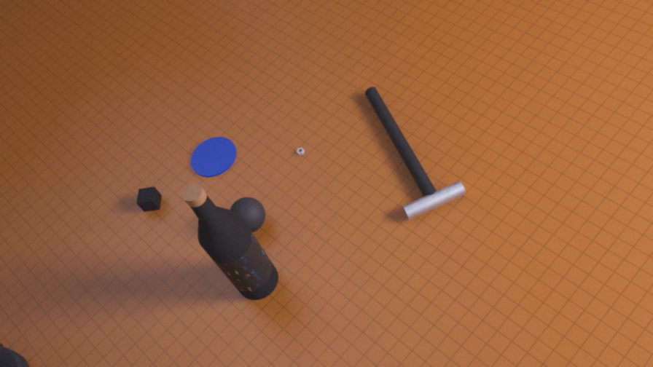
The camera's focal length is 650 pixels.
Q: Is the bottle seen at (232, 245) or the coaster seen at (213, 156) the nearer one?
A: The bottle
Q: distance camera the block seen at (149, 199)
A: 4.2 feet
Q: What distance separates the spot at pixel (619, 134) from the block seen at (149, 199)?
A: 2.9 feet
Q: How far away from the viewer does the hammer seen at (412, 164) sit?
A: 3.9 feet
Q: Can you tell if the spot at pixel (258, 251) is closer to the camera than the spot at pixel (514, 80)?
A: Yep
Q: Is it the case that the spot at pixel (619, 134) lies farther from the camera than the spot at pixel (271, 120)?
A: Nope
